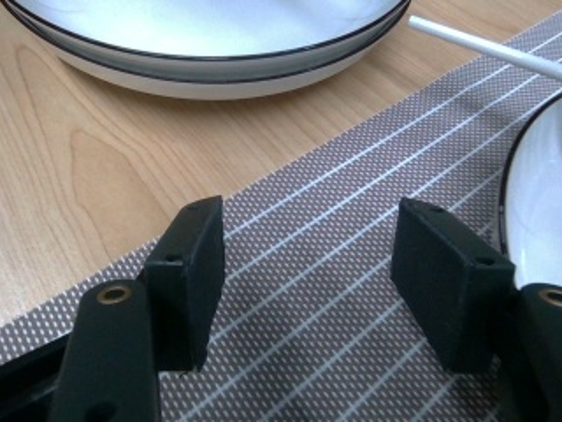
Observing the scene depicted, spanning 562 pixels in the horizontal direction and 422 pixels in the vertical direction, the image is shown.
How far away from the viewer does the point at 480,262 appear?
68 millimetres

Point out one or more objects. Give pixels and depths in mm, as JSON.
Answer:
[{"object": "plate", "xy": [208, 44], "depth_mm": 167}, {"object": "spoon handle", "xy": [515, 60], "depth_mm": 136}]

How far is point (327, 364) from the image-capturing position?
4.39 inches

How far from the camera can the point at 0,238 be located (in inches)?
4.73

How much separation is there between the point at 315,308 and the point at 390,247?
0.04m

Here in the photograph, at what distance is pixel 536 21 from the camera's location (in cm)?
21.8

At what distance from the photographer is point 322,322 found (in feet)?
0.39

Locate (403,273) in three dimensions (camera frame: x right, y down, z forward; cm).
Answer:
(2.8, 1.4, 8.9)

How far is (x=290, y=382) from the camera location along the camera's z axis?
0.11 meters

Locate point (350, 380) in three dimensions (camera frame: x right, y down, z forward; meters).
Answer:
(0.020, 0.049, 0.110)

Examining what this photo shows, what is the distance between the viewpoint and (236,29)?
6.86 inches

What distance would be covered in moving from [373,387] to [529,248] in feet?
0.23

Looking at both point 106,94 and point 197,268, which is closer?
point 197,268

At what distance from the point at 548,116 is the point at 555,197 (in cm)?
3.0

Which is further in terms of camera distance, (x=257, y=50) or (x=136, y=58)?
(x=257, y=50)

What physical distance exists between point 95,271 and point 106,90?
0.267ft

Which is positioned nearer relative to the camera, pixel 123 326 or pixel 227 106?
pixel 123 326

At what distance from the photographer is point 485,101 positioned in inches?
7.01
